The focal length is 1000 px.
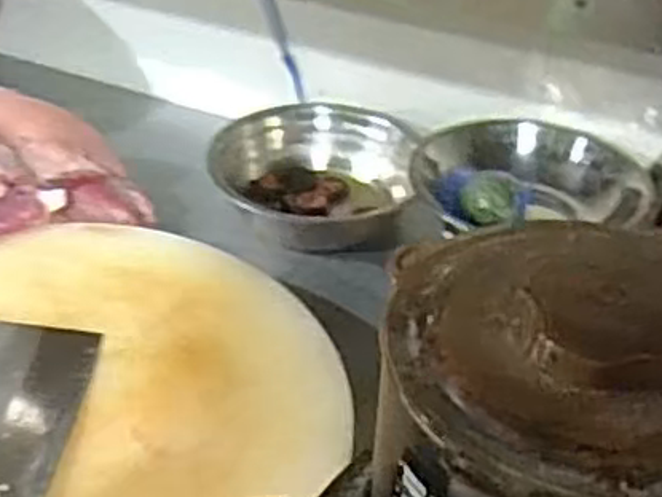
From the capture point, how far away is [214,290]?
754mm

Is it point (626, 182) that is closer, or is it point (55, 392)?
point (55, 392)

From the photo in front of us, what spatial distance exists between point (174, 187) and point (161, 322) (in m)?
0.285

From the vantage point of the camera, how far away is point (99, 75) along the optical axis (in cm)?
112.7

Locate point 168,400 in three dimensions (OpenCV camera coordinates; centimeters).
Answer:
(-10.9, 10.2, 66.1)

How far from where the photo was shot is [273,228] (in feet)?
2.944

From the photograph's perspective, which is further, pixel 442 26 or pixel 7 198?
pixel 442 26

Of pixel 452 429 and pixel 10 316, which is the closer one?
pixel 452 429

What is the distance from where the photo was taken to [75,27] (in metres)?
1.102

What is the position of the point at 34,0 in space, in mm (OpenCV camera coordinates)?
(-333, -279, 1104)

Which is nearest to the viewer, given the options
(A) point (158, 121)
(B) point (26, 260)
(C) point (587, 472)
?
(C) point (587, 472)

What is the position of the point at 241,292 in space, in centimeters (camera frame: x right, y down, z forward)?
(-6.7, 3.3, 75.0)

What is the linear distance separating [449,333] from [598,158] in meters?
0.570

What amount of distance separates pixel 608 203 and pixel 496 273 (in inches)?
21.39

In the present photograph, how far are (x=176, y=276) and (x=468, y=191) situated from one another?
0.821 feet

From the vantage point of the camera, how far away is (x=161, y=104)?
1132 mm

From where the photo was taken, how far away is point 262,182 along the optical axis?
0.948m

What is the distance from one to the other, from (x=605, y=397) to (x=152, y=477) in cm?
37.5

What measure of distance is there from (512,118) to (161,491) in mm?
484

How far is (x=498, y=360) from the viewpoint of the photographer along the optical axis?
0.314 m

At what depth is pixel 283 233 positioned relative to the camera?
90.2 centimetres

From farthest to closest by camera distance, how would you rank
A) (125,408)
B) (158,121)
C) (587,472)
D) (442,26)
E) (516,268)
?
(158,121), (442,26), (125,408), (516,268), (587,472)

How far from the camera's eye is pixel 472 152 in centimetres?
87.4
